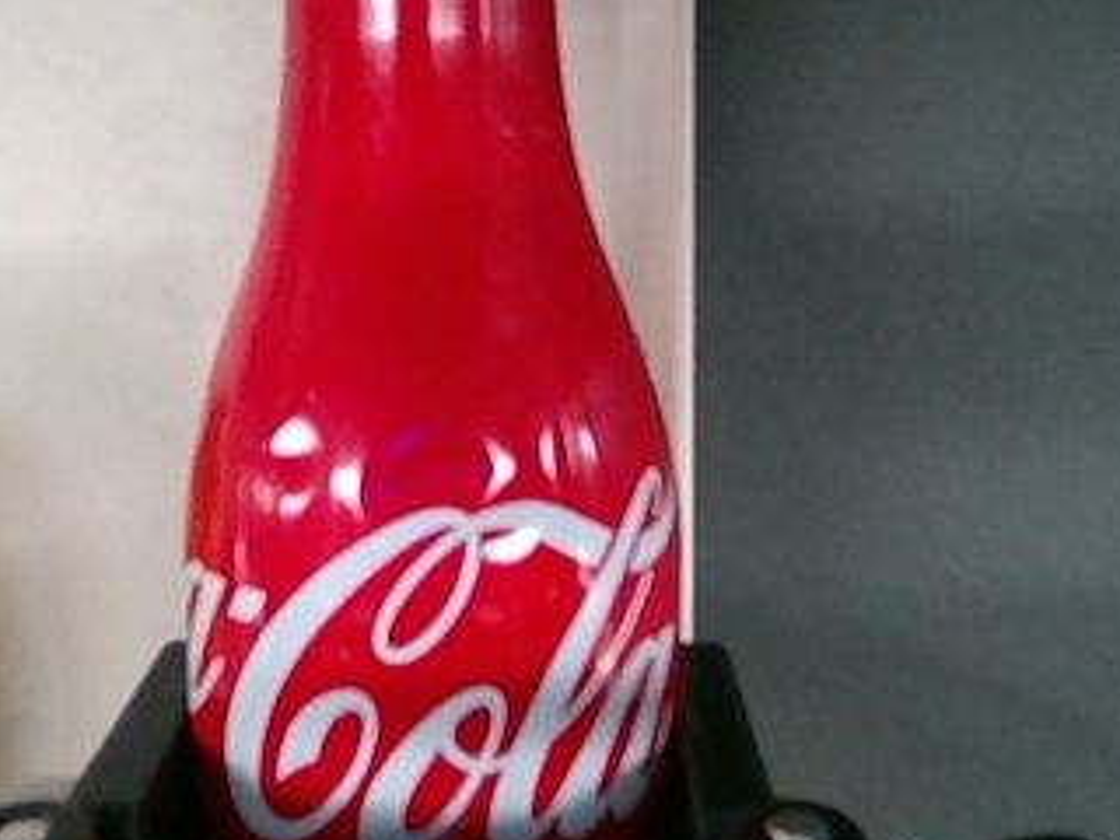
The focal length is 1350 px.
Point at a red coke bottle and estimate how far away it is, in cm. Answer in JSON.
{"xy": [439, 526], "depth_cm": 11.7}
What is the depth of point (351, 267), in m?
0.122
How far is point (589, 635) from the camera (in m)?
0.121
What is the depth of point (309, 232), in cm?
12.5
